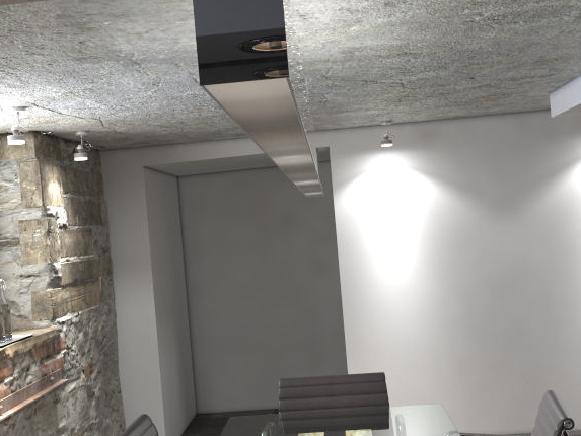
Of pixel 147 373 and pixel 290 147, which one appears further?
pixel 147 373

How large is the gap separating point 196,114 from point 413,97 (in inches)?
46.1

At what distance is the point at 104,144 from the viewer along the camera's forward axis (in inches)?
231

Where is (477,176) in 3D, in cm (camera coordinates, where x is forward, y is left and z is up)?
(610, -125, 28)

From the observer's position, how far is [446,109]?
18.2 ft

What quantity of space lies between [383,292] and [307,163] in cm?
447

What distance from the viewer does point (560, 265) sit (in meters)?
6.08

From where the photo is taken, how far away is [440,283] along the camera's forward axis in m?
6.11

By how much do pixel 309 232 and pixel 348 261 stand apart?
1407mm

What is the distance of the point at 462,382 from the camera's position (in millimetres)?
6097

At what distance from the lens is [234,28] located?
0.72 metres

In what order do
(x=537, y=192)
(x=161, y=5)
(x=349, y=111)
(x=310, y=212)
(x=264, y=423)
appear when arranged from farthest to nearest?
(x=310, y=212), (x=537, y=192), (x=349, y=111), (x=264, y=423), (x=161, y=5)

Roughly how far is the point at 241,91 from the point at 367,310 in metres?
5.44

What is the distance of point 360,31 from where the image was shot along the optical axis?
3.07m

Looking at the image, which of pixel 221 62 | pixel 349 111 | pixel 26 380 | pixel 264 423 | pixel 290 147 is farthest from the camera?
pixel 349 111

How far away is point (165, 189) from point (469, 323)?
8.33 ft

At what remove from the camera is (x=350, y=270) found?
20.1 ft

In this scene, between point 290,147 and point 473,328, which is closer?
point 290,147

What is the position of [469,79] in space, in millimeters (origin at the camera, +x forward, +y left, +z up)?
(4397, -867, 669)

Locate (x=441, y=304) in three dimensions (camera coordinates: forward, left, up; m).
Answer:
(6.11, -1.02, -0.59)

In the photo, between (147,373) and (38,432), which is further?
(147,373)

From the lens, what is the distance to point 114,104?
4.21 meters

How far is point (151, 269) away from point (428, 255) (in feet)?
6.23
